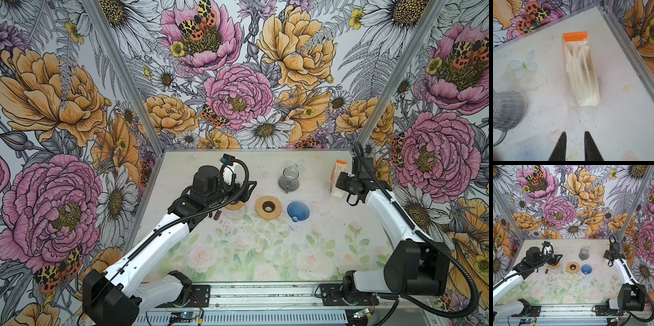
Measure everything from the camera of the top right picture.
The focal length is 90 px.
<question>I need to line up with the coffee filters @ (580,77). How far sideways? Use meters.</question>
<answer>0.012 m to the right</answer>
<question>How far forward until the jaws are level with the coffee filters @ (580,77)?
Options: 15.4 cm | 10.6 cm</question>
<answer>10.6 cm</answer>
